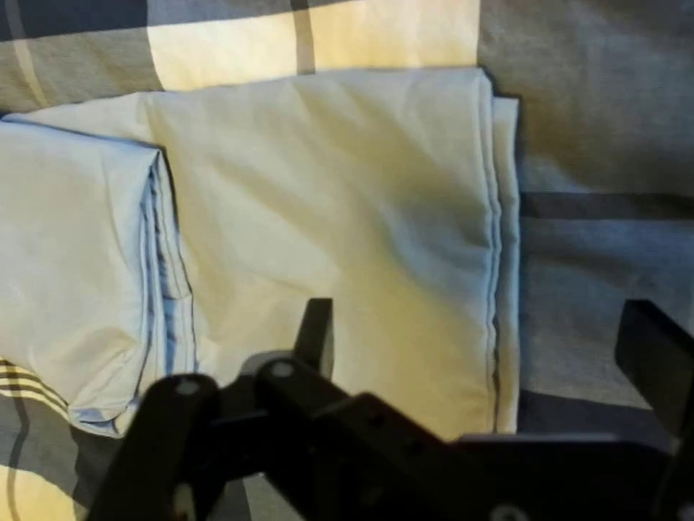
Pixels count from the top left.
camera to point 627,204 distance pls
Roughly is fine.
180 millimetres
I need to know which of point 538,192 and point 146,403 is farther from the camera.
point 538,192
Identify whichever of point 603,341 and point 198,69 lies farther from the camera.
point 198,69
Could you tell me how far apart point 538,192 and point 453,158 really are? Roughly is fine.
34 millimetres
